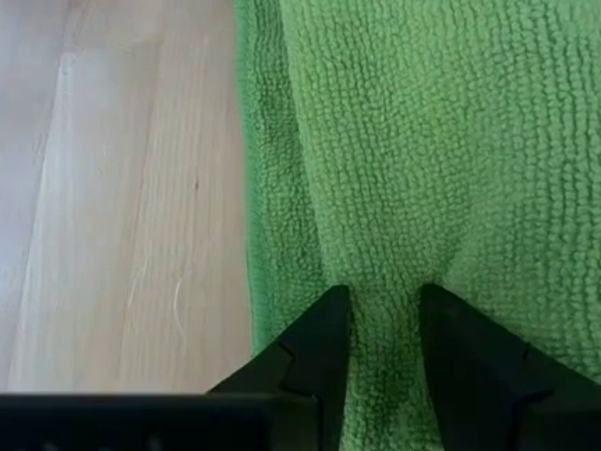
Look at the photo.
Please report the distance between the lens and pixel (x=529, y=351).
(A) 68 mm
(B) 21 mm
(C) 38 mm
A
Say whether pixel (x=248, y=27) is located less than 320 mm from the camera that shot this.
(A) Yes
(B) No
A
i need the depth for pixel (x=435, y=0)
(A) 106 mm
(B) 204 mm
A
